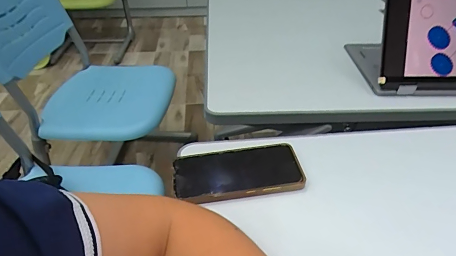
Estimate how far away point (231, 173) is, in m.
0.430
